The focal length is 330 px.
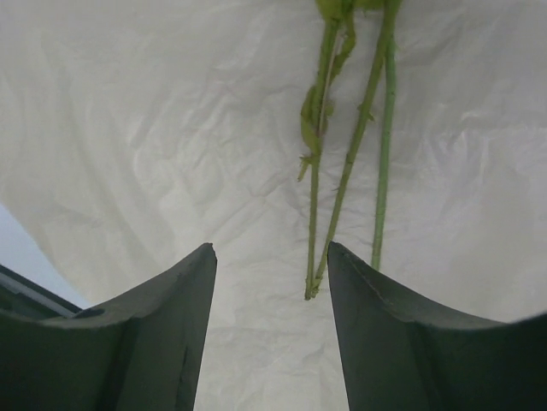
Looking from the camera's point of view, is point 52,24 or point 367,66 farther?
point 52,24

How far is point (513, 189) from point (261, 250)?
6.50 inches

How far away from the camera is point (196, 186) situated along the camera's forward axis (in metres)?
0.250

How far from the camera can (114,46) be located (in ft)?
0.756

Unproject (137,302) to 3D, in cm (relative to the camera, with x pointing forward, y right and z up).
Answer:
(8.2, -3.4, -2.3)

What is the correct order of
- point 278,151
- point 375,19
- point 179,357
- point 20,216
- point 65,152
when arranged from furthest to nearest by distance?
point 20,216 → point 65,152 → point 278,151 → point 375,19 → point 179,357

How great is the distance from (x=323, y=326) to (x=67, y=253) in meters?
0.251

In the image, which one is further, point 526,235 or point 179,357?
point 526,235

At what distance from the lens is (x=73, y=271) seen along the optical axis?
1.077ft

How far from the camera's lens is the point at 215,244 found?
0.865 feet

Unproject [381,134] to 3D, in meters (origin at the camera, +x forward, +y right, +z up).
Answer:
(0.199, 0.064, 0.045)

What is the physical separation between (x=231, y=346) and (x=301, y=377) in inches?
2.63

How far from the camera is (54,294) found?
1.165ft

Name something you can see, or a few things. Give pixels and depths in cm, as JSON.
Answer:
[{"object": "stems", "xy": [314, 197], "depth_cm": 22.7}]

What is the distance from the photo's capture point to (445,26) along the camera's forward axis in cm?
17.3

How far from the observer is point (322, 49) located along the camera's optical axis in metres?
0.192

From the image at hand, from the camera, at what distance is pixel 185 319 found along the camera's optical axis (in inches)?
3.91

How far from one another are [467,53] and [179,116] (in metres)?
0.180
